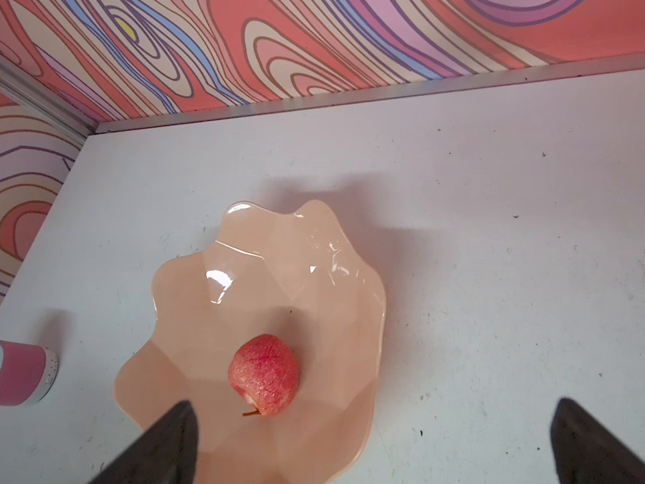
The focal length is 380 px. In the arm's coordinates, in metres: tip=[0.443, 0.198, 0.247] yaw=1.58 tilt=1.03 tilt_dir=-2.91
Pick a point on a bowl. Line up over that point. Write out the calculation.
Bowl: pixel (260, 279)
Spot straight below the gripper: (470, 432)
Gap right in the image ≈ -0.192 m
Gap up in the image ≈ 0.130 m
Image right, in the arm's axes = (cos(yaw), sin(yaw)) = (cos(1.58), sin(1.58)) = (-0.009, 1.000)
Image up, in the arm's axes = (-sin(yaw), cos(yaw)) = (-1.000, -0.009)
Move = gap right × image right + gap up × image up = -0.192 × (-0.009, 1.000) + 0.130 × (-1.000, -0.009) = (-0.128, -0.193) m
New position = tip + move = (0.443, 0.198) + (-0.128, -0.193) = (0.315, 0.005) m
Distance to move = √((-0.128)² + (-0.193)²) = 0.232 m
Already lined up (within 0.02 m)? 0.232 ≥ 0.02, so no
